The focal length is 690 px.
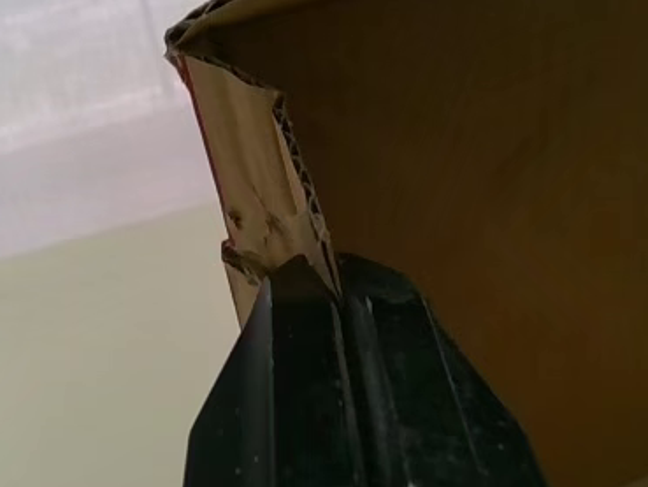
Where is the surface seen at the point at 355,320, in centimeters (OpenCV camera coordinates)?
(0.3, 0.8, 7.6)

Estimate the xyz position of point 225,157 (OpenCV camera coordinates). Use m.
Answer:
(-0.015, -0.013, 0.104)

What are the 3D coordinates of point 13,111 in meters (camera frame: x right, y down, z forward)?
(-0.320, -0.135, 0.681)

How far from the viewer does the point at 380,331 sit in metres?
0.074

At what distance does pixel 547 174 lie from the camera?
0.525ft

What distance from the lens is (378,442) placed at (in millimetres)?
65

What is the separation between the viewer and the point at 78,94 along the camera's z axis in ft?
2.269

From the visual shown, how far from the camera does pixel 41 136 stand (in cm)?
69.8

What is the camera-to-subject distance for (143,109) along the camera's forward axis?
2.350 feet

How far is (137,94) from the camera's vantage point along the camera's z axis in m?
0.709

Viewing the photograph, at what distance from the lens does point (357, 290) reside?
0.079 m

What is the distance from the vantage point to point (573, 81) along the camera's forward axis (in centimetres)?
15.2
